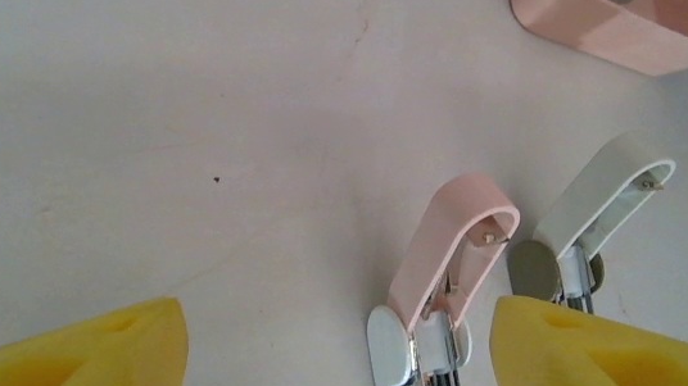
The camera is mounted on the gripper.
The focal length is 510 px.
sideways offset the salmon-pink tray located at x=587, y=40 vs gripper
right: 131 mm
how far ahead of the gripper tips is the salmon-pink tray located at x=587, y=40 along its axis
189 mm
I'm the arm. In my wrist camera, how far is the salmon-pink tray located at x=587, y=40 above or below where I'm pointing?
up: 3 mm
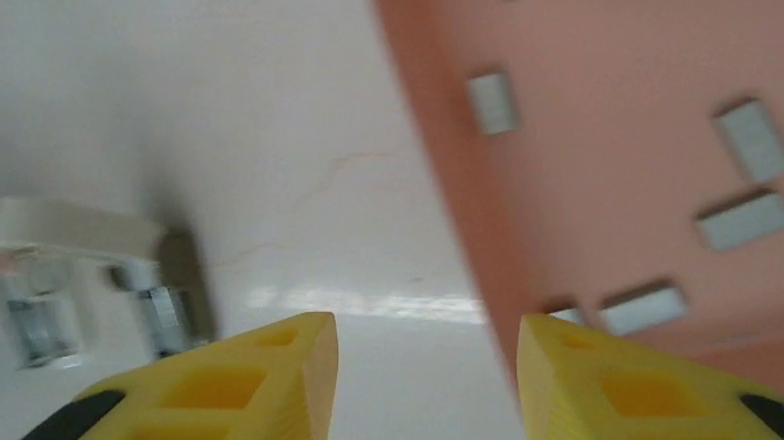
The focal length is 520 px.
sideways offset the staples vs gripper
right: 106 mm
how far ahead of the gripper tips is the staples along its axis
83 mm
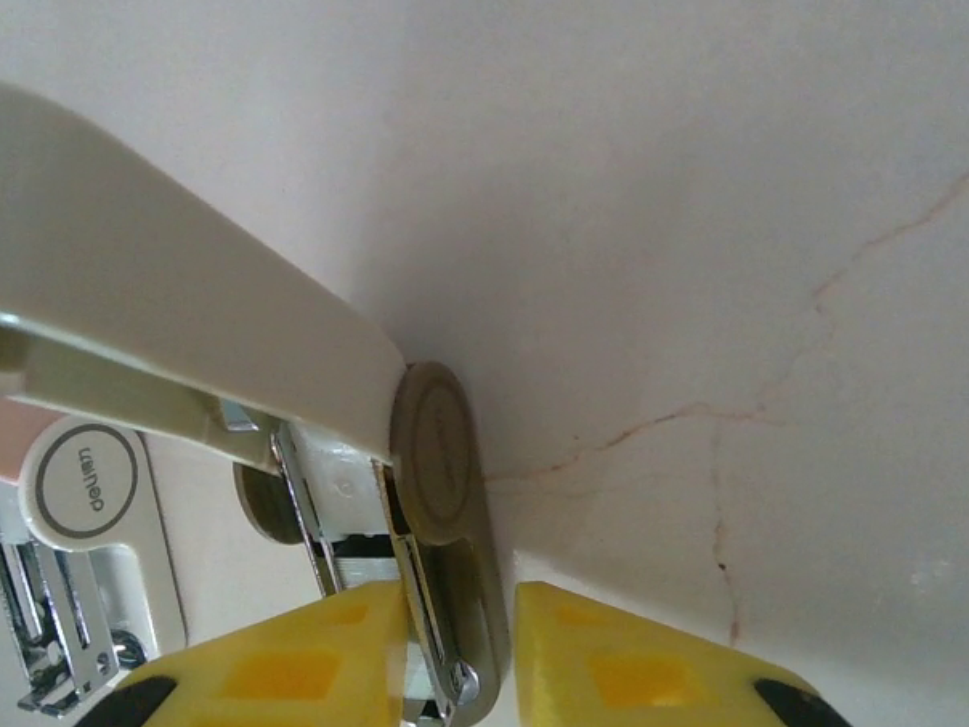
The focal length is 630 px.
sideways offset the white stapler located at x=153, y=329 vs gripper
left: 23 mm
